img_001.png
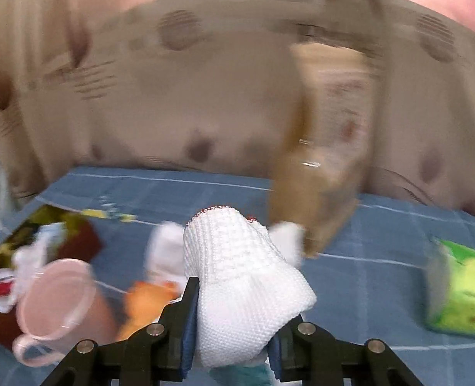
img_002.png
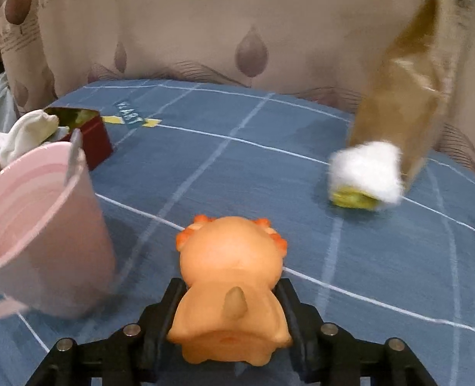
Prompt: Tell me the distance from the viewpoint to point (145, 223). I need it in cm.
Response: Approximately 16.7 centimetres.

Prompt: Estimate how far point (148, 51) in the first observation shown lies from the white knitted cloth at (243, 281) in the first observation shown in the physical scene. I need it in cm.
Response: Approximately 43.3 centimetres.

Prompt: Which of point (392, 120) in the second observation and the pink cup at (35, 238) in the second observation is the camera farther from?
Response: Point (392, 120) in the second observation.

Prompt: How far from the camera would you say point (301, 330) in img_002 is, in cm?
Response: Approximately 6.7 centimetres.

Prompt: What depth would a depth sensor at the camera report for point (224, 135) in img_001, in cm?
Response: Approximately 43.3 centimetres.

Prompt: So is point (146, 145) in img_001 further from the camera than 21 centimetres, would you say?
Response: Yep.

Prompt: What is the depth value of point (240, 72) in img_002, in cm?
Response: Approximately 36.8 centimetres.

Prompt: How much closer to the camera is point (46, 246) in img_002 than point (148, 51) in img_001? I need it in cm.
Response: 28.7 centimetres.

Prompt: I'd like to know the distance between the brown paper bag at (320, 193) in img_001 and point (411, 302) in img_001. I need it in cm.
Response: Approximately 17.9 centimetres.

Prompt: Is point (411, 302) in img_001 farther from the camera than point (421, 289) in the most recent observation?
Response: Yep.

